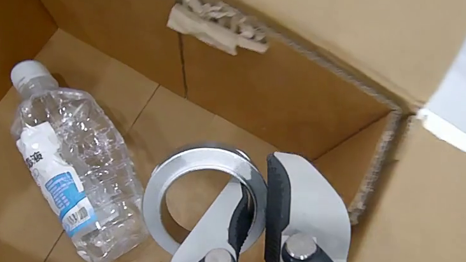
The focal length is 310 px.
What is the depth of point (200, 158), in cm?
12.3
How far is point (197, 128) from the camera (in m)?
0.31
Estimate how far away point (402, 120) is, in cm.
17.7
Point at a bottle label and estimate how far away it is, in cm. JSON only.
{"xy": [61, 186], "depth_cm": 22.7}
